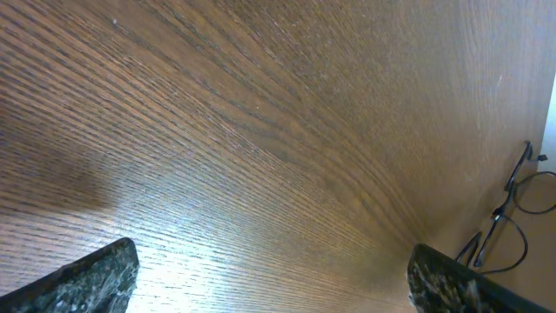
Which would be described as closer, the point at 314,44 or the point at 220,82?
the point at 220,82

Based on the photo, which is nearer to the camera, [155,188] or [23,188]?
[23,188]

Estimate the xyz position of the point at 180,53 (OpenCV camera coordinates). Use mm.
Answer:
(-35, -37, 100)

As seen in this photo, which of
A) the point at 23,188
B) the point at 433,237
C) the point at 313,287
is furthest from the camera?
the point at 433,237

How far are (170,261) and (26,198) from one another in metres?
0.061

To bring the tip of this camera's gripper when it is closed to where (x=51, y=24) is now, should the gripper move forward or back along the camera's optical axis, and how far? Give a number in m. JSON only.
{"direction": "back", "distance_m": 0.018}

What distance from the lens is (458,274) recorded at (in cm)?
7.3

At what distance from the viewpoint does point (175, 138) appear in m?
0.110

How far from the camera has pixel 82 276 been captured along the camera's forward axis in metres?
0.068

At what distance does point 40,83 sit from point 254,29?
0.075 metres

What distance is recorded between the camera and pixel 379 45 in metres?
0.168

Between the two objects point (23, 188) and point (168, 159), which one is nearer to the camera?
point (23, 188)

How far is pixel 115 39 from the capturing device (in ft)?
0.286

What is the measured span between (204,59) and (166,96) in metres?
0.020

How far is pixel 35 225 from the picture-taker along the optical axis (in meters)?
0.091

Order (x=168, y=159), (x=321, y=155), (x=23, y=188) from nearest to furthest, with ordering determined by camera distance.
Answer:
(x=23, y=188) → (x=168, y=159) → (x=321, y=155)

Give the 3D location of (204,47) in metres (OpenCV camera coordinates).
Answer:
(-0.028, -0.041, 0.105)

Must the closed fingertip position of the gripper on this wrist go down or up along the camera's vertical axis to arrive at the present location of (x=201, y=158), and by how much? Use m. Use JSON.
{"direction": "up", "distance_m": 0.033}

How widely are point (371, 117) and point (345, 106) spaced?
1.22 inches

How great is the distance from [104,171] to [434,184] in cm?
31.8

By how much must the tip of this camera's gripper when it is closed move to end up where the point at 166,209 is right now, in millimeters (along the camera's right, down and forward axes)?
(-46, -12, 23)

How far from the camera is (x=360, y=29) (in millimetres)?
153

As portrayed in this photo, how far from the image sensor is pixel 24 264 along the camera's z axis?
0.093m

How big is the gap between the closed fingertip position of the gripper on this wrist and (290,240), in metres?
0.087

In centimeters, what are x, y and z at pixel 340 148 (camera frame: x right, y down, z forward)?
(3.9, -0.6, 17.9)

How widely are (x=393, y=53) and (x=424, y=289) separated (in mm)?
144

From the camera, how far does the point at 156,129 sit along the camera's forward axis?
0.105 meters
